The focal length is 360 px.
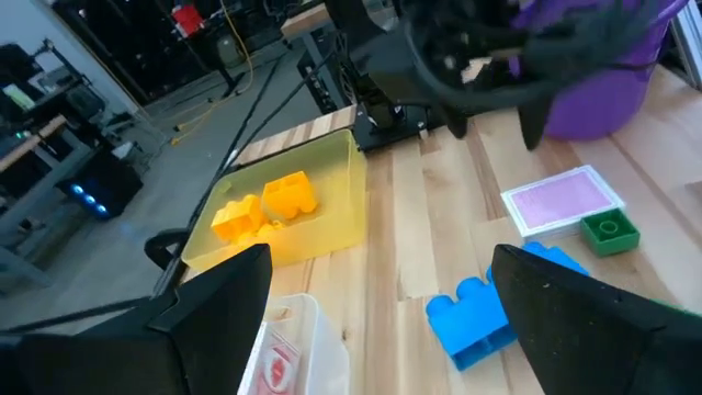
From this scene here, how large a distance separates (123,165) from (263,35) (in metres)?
2.331

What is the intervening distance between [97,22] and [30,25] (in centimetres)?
65.5

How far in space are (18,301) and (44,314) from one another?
2.015 feet

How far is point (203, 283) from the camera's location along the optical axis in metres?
0.077

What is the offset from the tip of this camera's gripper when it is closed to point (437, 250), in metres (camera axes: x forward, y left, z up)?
(0.283, -0.083, -0.036)

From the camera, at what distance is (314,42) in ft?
5.601

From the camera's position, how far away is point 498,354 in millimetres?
291

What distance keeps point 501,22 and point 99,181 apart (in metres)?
3.779

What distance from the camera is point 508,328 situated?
0.291 meters

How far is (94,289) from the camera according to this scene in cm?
247.8

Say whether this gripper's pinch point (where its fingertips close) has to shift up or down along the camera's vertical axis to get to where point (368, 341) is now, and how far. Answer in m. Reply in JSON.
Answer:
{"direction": "down", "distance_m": 0.120}

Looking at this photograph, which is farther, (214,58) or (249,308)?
(214,58)

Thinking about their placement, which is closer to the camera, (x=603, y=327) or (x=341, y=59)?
(x=603, y=327)

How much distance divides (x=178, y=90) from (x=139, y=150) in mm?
1514

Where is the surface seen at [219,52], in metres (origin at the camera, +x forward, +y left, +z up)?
(4.427, 1.672, 1.867)

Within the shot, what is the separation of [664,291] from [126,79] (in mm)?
5838

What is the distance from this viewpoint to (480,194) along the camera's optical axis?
0.423 metres

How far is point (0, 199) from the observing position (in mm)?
2798

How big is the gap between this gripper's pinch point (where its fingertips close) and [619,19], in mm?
197

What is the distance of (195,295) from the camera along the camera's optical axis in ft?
0.233

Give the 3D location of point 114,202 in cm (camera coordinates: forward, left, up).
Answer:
(324.4, 220.0, -1.4)

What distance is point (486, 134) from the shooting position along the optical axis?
498mm

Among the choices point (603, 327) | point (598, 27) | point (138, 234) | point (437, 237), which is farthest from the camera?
point (138, 234)

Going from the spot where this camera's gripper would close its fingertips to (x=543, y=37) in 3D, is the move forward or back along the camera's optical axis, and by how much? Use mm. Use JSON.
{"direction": "forward", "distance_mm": 91}

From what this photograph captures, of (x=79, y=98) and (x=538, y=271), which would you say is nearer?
(x=538, y=271)

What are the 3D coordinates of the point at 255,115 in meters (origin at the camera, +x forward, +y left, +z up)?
(3.462, 0.959, 0.832)

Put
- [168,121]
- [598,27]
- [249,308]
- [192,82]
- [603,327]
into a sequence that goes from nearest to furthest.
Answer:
[603,327]
[249,308]
[598,27]
[168,121]
[192,82]
